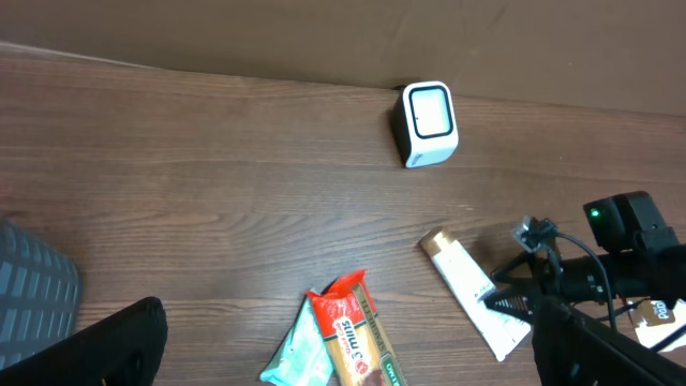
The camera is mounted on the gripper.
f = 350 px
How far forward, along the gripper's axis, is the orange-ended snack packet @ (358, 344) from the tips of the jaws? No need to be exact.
~263 mm.

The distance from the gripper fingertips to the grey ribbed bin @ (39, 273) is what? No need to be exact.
~394 mm.

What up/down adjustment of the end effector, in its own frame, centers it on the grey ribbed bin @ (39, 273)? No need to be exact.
150 mm down.

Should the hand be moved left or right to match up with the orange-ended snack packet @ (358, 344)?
Right.

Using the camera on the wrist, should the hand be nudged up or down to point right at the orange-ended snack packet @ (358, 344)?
Down.

